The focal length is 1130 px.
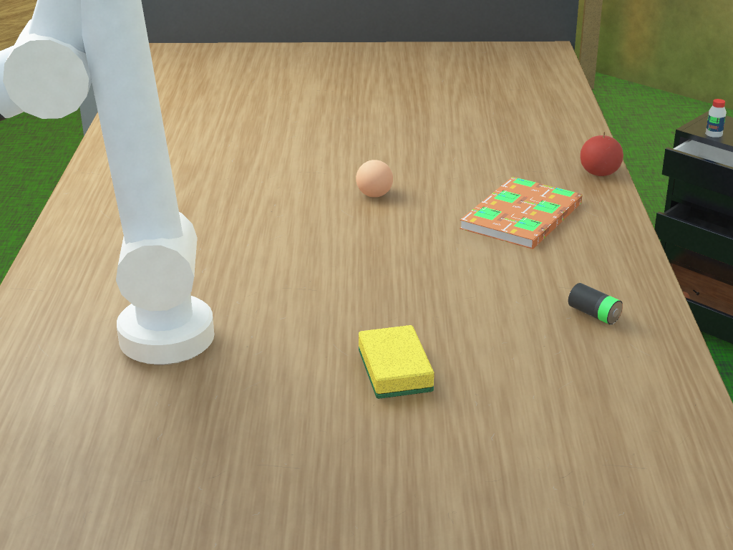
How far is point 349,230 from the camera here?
1645 millimetres

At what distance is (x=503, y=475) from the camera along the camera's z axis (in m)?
1.176

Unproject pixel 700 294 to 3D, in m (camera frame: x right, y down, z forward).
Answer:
(0.942, 0.056, 3.198)

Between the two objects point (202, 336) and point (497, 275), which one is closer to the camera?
point (202, 336)

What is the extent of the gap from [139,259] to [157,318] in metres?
0.091

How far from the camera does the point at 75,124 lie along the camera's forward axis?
14.268ft

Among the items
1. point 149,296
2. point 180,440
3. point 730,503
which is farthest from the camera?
point 149,296

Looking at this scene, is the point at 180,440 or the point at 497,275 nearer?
the point at 180,440

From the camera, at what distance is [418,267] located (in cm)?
155.2

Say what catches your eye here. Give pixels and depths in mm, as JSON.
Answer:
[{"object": "book", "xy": [521, 212], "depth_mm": 1659}, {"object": "sponge", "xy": [395, 362], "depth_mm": 1308}]

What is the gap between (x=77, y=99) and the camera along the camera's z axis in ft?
3.965

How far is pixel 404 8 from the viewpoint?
233.3 cm

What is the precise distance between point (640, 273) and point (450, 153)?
1.508 feet

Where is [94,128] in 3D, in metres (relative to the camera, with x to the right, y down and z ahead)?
(-0.475, -0.256, 1.981)

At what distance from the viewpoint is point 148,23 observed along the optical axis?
2354mm

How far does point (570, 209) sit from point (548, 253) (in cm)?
13.0

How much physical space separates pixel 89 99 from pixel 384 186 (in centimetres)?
115.3

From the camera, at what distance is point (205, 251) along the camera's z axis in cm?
159.5
